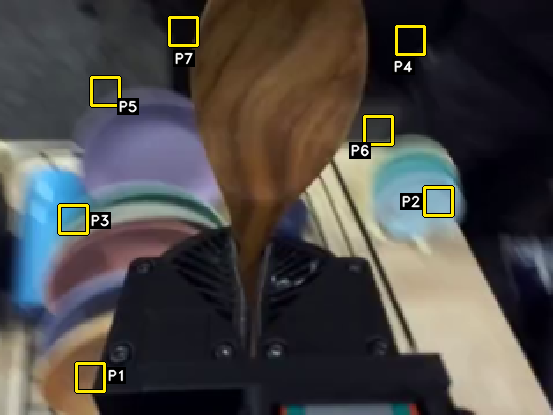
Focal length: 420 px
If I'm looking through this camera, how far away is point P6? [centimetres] 142.3 centimetres.
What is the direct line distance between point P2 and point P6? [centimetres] 89.1 centimetres.
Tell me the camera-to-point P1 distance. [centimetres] 37.3 centimetres.
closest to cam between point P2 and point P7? Point P2.
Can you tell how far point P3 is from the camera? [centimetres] 36.8 centimetres.
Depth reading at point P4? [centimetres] 146.1 centimetres.
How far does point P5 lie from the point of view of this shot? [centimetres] 185.8 centimetres.
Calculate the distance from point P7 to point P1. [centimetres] 140.6 centimetres.
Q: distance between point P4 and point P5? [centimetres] 129.5 centimetres.
